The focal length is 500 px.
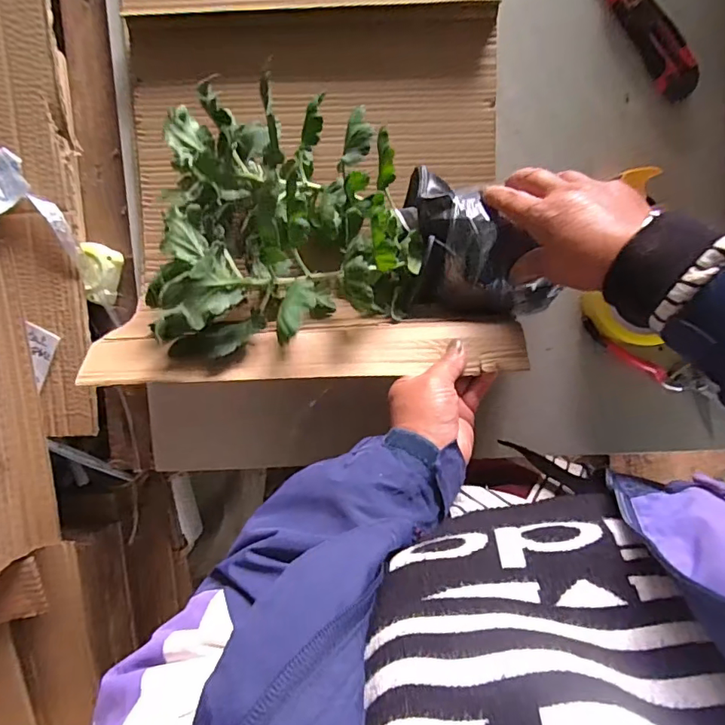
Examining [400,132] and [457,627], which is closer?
[457,627]

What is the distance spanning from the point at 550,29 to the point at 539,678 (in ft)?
1.978

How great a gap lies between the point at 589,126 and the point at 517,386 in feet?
0.988

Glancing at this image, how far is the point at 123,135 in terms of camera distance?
0.565 metres

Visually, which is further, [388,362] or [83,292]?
[83,292]

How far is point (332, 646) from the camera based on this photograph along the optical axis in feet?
0.566

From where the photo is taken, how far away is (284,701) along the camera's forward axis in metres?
0.153

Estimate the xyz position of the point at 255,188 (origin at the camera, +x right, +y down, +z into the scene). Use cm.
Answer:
(-10.7, -17.3, 50.1)

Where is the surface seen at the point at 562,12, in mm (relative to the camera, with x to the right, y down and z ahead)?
(211, -370, 530)

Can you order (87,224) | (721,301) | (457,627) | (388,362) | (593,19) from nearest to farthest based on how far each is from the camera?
(457,627) → (721,301) → (388,362) → (593,19) → (87,224)

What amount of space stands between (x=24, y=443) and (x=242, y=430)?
11.22 inches

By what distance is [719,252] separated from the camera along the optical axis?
30.5 cm

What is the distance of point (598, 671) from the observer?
174mm

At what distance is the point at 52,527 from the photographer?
1.910 ft

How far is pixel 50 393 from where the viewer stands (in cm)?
57.1

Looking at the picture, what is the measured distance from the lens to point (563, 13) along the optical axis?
0.532 metres

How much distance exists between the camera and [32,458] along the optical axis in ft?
1.850

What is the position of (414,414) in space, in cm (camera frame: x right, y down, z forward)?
(4.1, 4.1, 39.2)

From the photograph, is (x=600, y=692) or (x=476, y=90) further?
(x=476, y=90)

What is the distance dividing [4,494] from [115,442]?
0.402 feet

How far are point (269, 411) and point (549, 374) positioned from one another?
44.3 centimetres

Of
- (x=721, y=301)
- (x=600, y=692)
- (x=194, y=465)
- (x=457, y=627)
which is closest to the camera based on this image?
(x=600, y=692)

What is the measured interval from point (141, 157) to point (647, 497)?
581mm
